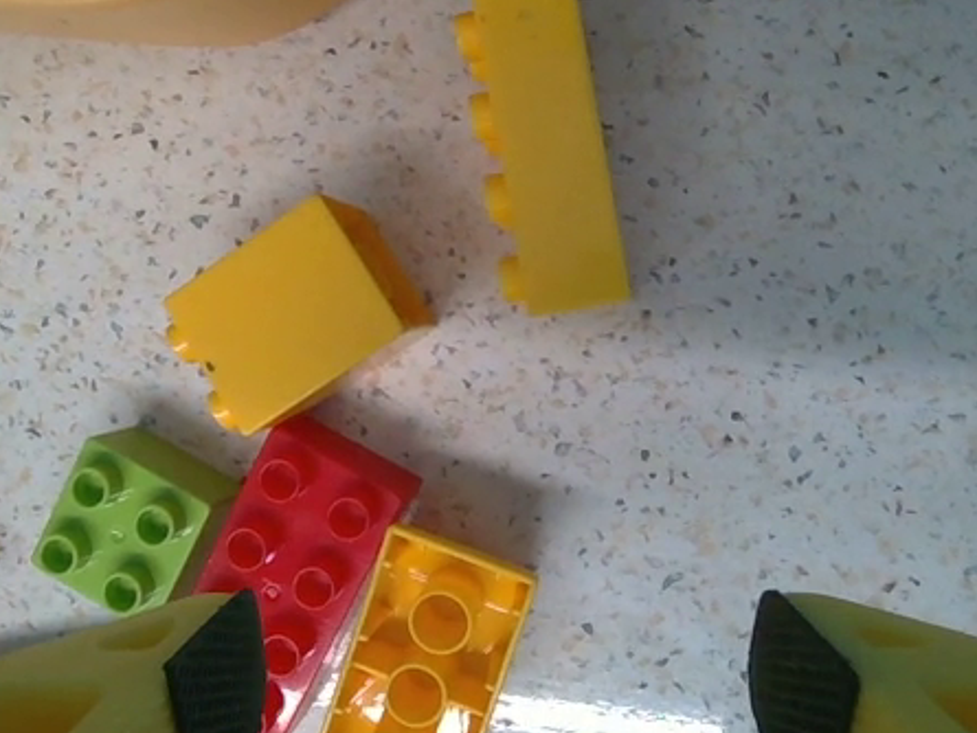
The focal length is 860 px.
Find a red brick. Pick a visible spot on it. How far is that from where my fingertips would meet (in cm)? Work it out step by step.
Where the fingertips would meet: pixel (505, 637), depth: about 9.3 cm
Red brick: pixel (297, 551), depth: about 17.7 cm
Ahead = object depth - fingertip depth = 17.7 - 9.3 = 8.4 cm
Right of the fingertips: about -4.2 cm
Down from the fingertips: about 1.4 cm
Total distance = sqrt(ahead^2 + right^2 + down^2) = sqrt(8.4^2 + (-4.2)^2 + 1.4^2) = 9.5 cm
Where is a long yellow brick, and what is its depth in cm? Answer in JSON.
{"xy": [543, 134], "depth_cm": 15.7}
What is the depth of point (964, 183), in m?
0.177
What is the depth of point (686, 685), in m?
0.186
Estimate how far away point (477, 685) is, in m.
0.170
